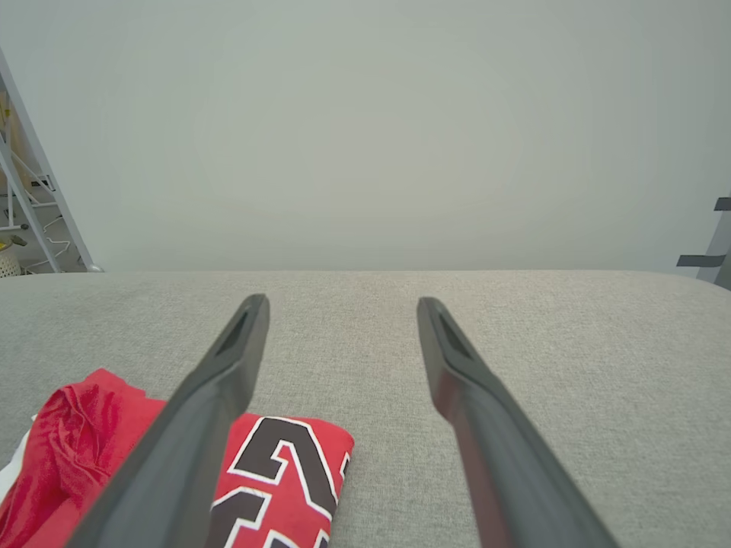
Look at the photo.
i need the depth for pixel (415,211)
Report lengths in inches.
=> The range from the camera to pixel (415,211) is 25.1 in.
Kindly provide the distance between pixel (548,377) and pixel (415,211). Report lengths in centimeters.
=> The direct distance between pixel (548,377) and pixel (415,211) works out to 39.4 cm.
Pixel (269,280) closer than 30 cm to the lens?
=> no
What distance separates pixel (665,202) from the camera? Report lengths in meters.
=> The distance from the camera to pixel (665,202) is 0.581 m.
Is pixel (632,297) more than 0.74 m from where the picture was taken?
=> no
